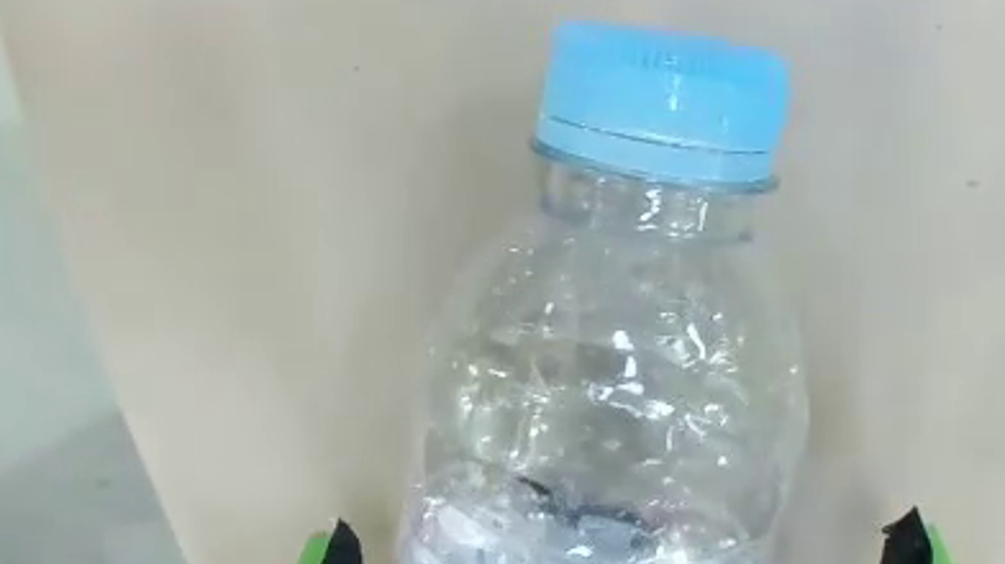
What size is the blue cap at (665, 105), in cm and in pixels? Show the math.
Real size ≈ 2.9 cm
Edges: (547, 83), (784, 129)
Apparent size = √((784 - 547)² + (129 - 83)²) = 241 px
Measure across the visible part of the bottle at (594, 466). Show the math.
Real size ≈ 5.1 cm
Edges: (420, 439), (784, 497)
Apparent size = √((784 - 420)² + (497 - 439)²) = 369 px
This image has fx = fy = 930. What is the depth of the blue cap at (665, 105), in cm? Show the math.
Depth = focal length × real size / apparent size = 930 × 2.9 / 241 = 11.2 cm
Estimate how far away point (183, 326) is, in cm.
15.8
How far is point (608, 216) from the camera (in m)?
0.109
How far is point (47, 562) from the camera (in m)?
1.272
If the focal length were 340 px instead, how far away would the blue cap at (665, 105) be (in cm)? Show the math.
Depth = focal length × real size / apparent size = 340 × 2.9 / 241 = 4.1 cm
